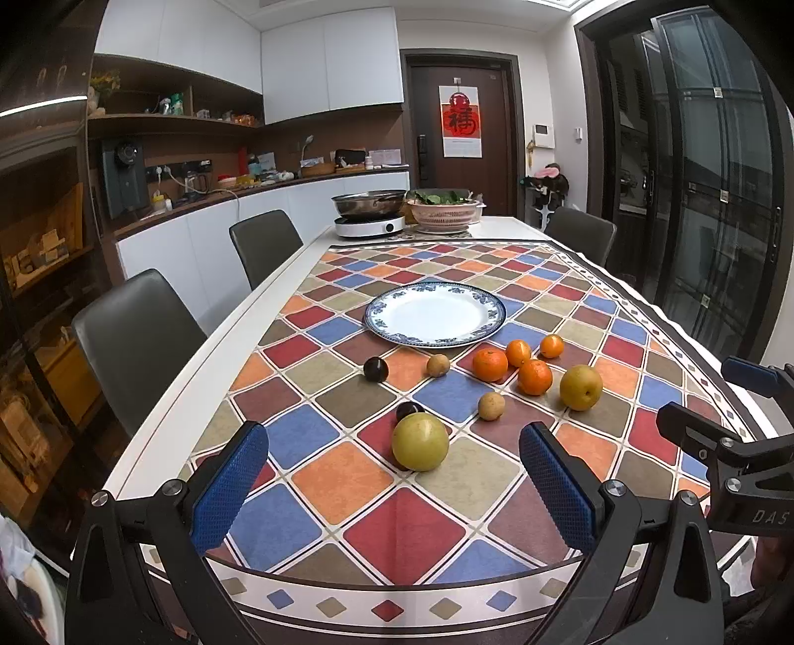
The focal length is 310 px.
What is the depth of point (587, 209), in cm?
167.7
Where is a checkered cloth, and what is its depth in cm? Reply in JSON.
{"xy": [348, 477], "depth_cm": 24.3}
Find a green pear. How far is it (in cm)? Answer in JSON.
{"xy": [420, 442], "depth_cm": 22.8}
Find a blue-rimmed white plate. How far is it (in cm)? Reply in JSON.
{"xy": [489, 300], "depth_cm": 49.0}
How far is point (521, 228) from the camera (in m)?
1.067
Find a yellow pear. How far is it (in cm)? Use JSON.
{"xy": [581, 387], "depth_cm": 26.0}
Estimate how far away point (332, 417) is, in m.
0.308
